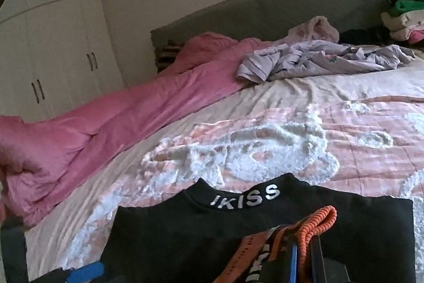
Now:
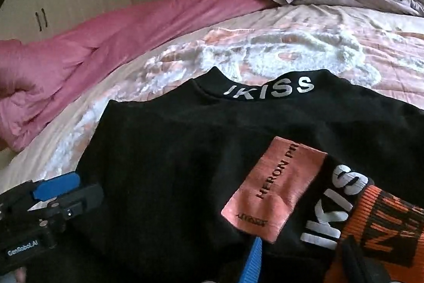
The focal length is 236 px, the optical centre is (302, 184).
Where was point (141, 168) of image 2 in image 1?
[157, 273]
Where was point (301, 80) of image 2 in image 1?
[269, 188]
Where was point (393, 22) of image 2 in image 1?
[359, 86]
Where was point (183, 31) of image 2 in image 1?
[173, 118]
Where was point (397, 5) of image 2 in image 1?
[362, 64]
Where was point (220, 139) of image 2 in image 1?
[211, 250]
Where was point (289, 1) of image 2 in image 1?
[264, 79]
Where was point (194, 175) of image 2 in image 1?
[197, 280]
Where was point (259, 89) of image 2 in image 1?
[237, 199]
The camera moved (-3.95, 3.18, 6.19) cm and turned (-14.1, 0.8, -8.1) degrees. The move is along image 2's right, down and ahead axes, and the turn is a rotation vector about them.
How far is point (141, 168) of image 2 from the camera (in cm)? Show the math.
Match in image 1: (157, 273)
Lens distortion: too large to triangulate
Depth by eye ≈ 14.8 cm
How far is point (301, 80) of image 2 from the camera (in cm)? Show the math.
Match in image 1: (269, 188)
Lens distortion: too large to triangulate
Depth by eye ≈ 21.8 cm
